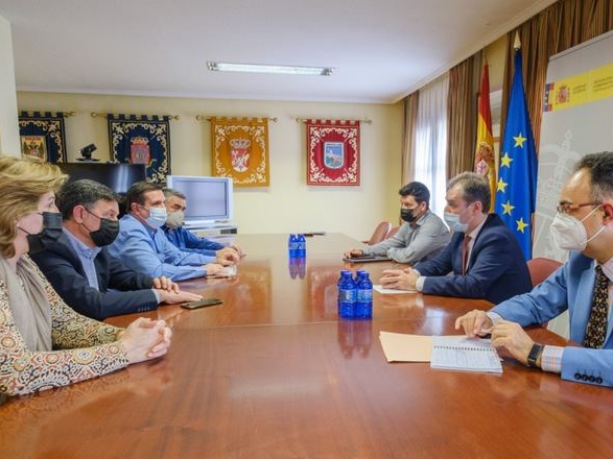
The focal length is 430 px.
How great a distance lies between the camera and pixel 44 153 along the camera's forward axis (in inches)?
230

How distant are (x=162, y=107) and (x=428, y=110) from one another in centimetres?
364

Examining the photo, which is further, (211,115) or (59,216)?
(211,115)

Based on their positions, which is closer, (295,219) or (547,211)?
(547,211)

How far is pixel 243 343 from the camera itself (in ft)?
4.33

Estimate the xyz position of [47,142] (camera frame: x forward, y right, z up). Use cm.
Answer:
(583, -343, 116)

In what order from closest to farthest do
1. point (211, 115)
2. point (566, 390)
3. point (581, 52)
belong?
point (566, 390) < point (581, 52) < point (211, 115)

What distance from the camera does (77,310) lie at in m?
1.63

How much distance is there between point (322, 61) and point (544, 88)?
2189 mm

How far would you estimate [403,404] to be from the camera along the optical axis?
36.2 inches

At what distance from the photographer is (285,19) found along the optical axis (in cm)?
332

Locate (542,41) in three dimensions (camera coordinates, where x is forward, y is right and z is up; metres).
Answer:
(3.16, 1.80, 1.44)

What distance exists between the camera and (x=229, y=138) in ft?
20.2

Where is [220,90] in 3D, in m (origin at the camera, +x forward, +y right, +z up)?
(5.85, -1.16, 1.90)

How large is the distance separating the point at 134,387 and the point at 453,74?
4567mm

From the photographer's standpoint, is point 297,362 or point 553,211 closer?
point 297,362

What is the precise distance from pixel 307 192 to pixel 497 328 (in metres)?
5.40

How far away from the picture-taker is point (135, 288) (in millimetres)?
2094

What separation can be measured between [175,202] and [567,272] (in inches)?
102

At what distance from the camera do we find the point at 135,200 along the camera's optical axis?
2.56 metres

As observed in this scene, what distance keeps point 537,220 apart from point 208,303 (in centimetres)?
248

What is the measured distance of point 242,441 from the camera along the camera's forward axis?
800 millimetres

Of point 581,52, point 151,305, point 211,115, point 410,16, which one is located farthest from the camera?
point 211,115
